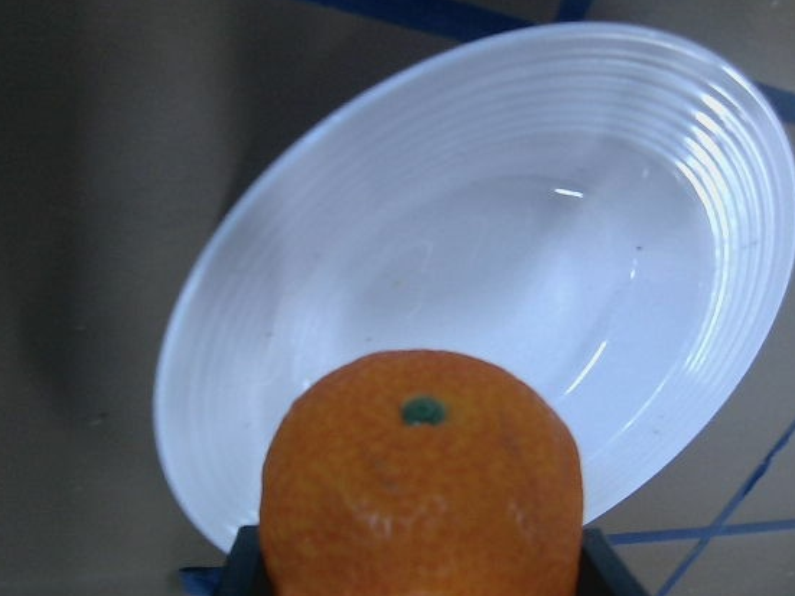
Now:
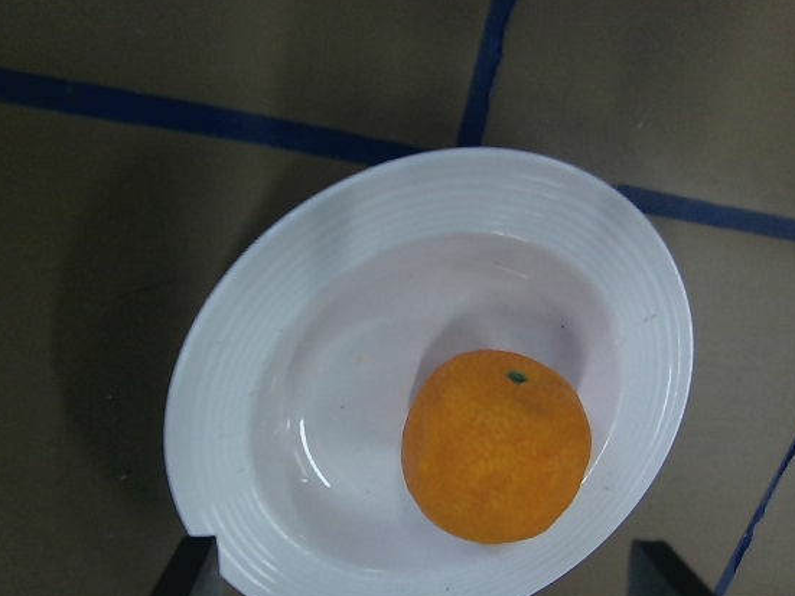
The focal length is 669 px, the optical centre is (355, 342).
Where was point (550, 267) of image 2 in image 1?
[647, 178]
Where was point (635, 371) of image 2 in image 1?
[716, 306]
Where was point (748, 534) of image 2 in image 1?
[765, 462]
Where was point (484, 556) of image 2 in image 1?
hidden
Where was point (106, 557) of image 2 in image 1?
[75, 506]
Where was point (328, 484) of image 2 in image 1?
hidden
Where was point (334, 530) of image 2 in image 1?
hidden
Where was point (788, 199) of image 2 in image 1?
out of view
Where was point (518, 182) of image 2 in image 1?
[639, 63]
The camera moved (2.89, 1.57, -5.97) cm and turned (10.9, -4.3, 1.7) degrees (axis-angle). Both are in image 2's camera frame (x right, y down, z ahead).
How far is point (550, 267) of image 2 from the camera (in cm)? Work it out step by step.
Match in image 1: (647, 178)
Lens distortion: small
Corrected for the turn = (647, 178) rotated by (-10.9, 4.3, -1.7) degrees = (696, 296)
Disparity in x = 696 - 550 = 146 px
Pixels from centre = 696 - 355 = 341 px
Depth = (focal length · move right - pixels from centre · move ahead) / disparity = (669 · 2.89 - 341 · (-5.97)) / 146 = (1933.41 - (-2035.77)) / 146 = 3969.18 / 146 = 27.2 cm
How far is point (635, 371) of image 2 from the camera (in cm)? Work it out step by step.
Match in image 1: (716, 306)
Lens distortion: small
Corrected for the turn = (716, 306) rotated by (-10.9, 4.3, -1.7) degrees = (787, 423)
Disparity in x = 787 - 635 = 152 px
Pixels from centre = 787 - 355 = 432 px
Depth = (focal length · move right - pixels from centre · move ahead) / disparity = (669 · 2.89 - 432 · (-5.97)) / 152 = (1933.41 - (-2579.04)) / 152 = 4512.45 / 152 = 29.7 cm
